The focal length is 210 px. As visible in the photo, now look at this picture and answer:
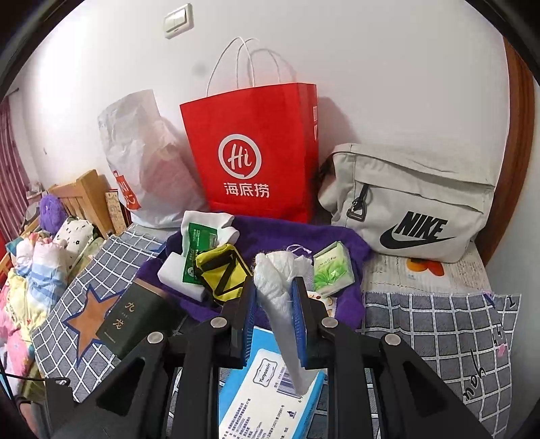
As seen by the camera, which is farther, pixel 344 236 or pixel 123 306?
pixel 344 236

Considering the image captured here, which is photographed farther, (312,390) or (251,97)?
(251,97)

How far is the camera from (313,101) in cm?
31.4

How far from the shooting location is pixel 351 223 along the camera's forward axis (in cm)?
33.6

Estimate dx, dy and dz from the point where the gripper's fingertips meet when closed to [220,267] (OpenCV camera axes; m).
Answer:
(-0.082, 0.020, 0.173)

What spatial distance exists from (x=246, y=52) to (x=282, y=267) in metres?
0.44

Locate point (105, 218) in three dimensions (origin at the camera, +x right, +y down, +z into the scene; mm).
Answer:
(-818, -54, 757)

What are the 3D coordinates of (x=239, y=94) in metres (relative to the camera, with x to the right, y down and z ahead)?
(-0.055, -0.214, 0.274)

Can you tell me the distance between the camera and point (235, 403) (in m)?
0.14

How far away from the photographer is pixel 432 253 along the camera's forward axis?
0.29 m

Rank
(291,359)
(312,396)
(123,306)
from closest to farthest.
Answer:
(291,359)
(312,396)
(123,306)

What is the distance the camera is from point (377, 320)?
241 millimetres

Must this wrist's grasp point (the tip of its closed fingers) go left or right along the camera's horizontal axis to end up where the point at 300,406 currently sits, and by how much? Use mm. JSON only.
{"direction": "right", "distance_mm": 22}

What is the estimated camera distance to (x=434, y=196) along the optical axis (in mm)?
257

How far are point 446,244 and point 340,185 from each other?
224 millimetres

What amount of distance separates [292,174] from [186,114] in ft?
0.76

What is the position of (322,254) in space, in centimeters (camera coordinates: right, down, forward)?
(7.5, 3.9, 31.7)

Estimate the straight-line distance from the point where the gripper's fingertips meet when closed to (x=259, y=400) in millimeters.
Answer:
120

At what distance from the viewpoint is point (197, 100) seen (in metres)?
0.30

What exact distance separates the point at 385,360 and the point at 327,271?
22.8 cm

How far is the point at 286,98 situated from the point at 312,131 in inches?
3.37

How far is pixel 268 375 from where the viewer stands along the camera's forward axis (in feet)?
0.53

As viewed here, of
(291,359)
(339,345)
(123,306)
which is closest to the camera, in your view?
(339,345)

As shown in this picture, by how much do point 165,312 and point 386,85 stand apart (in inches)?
21.03

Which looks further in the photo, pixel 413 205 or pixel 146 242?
pixel 146 242

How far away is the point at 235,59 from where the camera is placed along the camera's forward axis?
0.33 m

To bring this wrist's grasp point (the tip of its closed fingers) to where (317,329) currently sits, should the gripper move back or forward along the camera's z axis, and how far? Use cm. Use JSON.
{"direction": "back", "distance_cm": 5.7}
